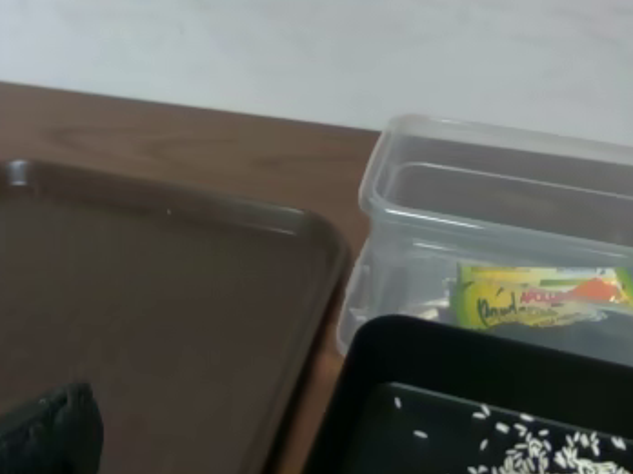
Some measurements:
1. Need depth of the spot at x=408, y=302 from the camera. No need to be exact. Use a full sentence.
The camera sees the spot at x=408, y=302 at a depth of 35 centimeters.
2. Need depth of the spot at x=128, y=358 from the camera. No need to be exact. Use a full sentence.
The estimated depth of the spot at x=128, y=358 from the camera is 33 centimeters.
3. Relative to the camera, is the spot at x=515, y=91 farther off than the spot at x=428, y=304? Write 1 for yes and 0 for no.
1
